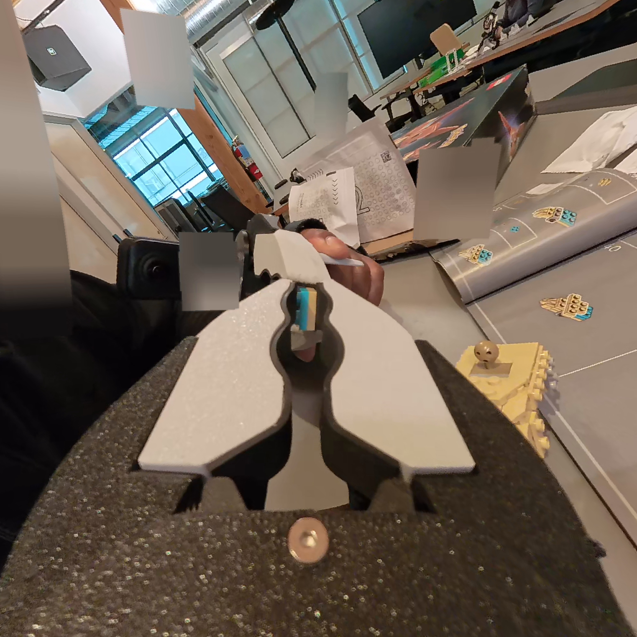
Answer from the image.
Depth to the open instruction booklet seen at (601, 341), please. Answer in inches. 7.5
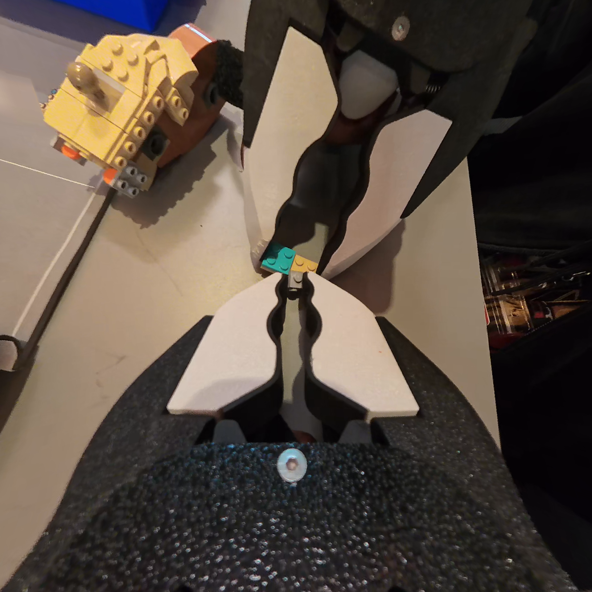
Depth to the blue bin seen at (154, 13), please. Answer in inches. 6.9
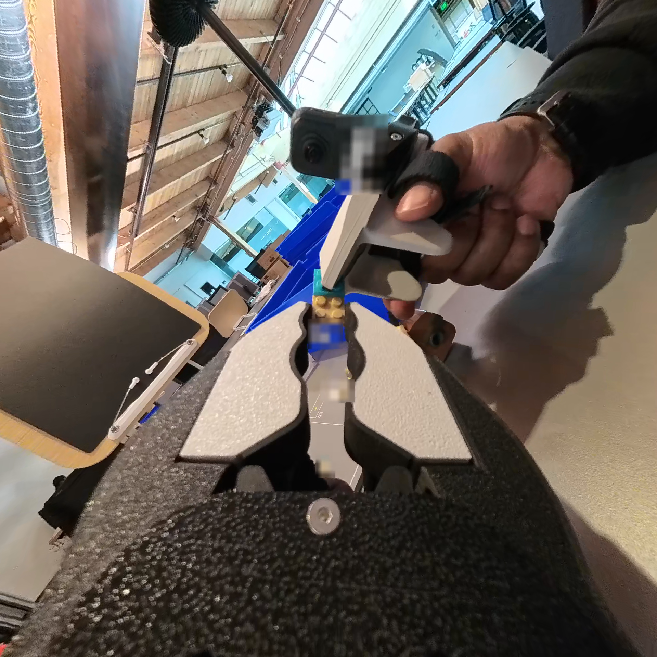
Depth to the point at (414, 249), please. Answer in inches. 5.4
